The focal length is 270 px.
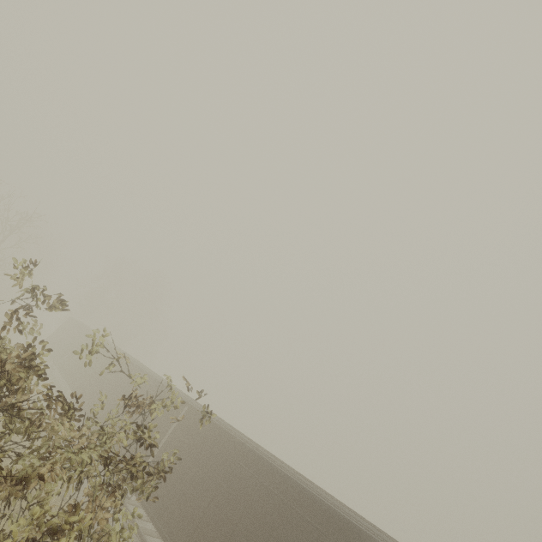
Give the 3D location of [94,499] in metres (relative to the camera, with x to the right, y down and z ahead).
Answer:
(-2.76, 3.58, 4.26)

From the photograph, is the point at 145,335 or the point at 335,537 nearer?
the point at 335,537

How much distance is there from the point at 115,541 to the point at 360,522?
6664mm

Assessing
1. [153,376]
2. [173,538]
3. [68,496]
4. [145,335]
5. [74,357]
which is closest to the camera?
[173,538]

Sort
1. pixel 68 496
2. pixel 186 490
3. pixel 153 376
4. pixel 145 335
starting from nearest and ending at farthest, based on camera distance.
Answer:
pixel 186 490 < pixel 68 496 < pixel 153 376 < pixel 145 335

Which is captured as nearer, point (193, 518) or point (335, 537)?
point (335, 537)

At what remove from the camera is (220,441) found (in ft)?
35.5

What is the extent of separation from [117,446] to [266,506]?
8.95 m

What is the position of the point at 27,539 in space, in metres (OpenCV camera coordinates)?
(-3.43, 3.79, 3.83)

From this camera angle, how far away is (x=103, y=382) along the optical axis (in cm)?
1807

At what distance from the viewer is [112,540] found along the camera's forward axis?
3.75 metres

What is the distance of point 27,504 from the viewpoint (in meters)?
3.78

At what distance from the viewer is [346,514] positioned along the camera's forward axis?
753 centimetres

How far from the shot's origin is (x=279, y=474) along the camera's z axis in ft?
29.1

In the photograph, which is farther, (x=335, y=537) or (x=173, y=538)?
(x=173, y=538)

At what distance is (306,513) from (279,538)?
1015 mm

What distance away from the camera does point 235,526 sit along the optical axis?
8.42m

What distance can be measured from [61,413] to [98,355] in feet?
65.1
